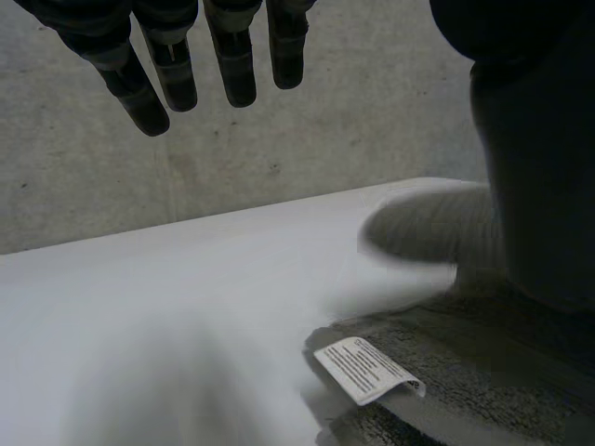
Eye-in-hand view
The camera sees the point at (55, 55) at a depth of 52.9 cm.
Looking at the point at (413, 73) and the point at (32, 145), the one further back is the point at (413, 73).
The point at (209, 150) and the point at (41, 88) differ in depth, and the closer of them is the point at (41, 88).
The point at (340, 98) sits 78.3 cm from the camera.
